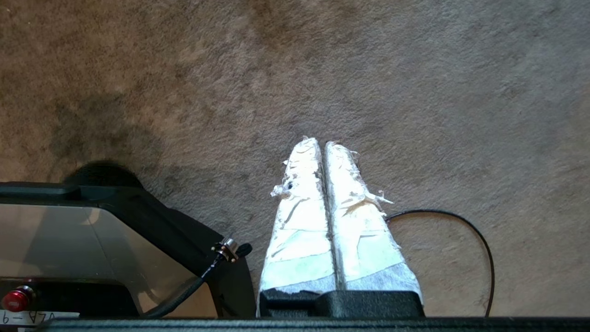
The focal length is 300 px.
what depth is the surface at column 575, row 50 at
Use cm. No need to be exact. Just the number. 53
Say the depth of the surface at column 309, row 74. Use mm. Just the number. 529
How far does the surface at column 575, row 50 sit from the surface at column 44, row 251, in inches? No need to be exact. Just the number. 34
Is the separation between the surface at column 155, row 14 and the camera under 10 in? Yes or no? No
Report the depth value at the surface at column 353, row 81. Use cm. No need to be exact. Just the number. 53
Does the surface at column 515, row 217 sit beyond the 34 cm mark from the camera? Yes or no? Yes
